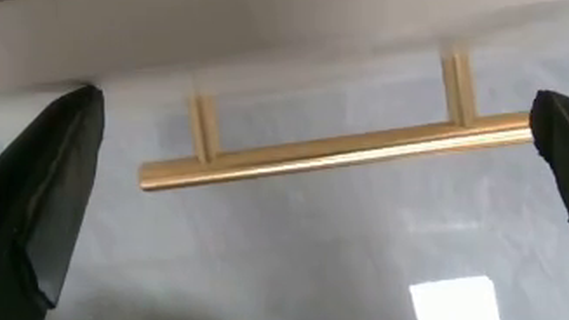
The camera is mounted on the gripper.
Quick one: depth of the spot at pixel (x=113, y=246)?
28.6 inches.
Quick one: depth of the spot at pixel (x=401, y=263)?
25.9 inches.
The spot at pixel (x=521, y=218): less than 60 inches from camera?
Yep.
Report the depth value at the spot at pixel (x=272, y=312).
27.3 inches.
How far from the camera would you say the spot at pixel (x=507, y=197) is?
24.8 inches.
